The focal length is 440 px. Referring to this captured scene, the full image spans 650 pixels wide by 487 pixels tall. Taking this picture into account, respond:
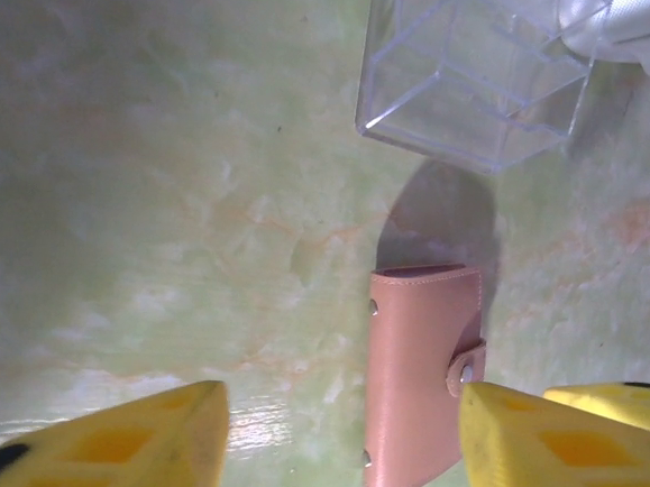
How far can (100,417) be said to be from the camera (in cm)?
7.6

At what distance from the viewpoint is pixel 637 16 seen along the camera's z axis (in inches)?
9.77

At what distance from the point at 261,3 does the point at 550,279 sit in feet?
0.86

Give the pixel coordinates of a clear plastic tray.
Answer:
(473, 71)

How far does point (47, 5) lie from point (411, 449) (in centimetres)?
23.4

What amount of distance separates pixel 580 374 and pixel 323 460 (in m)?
0.25

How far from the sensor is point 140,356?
0.16 meters

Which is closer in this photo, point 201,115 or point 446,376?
point 201,115

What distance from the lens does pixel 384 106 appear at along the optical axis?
209mm

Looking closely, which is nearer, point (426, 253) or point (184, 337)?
point (184, 337)

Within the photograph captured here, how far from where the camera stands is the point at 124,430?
0.07 metres

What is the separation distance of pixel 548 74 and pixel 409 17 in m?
0.13

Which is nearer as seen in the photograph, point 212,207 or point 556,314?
point 212,207

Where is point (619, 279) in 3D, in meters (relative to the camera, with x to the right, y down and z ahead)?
(0.258, 0.032, 0.377)

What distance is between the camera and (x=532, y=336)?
1.000 ft

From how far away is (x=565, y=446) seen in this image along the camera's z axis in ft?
0.23

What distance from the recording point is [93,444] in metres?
0.07

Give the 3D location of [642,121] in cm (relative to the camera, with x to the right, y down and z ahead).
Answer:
(27.9, -10.7, 37.4)
